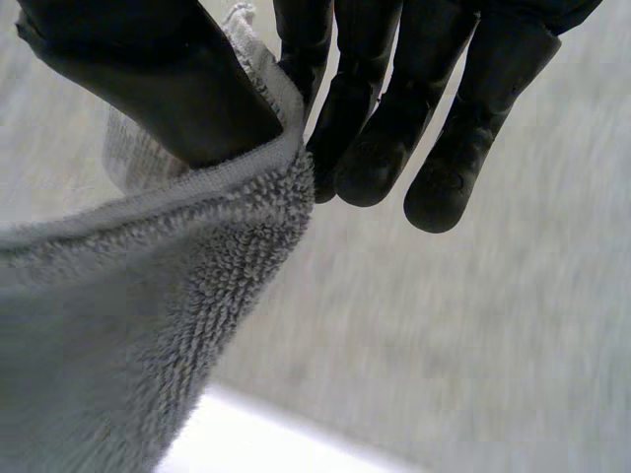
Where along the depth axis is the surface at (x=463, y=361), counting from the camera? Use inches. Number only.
21.7
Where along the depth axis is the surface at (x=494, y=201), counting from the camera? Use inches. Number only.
22.2
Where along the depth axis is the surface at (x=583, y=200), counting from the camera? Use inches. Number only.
21.5
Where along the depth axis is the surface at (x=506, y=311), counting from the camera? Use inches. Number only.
21.6
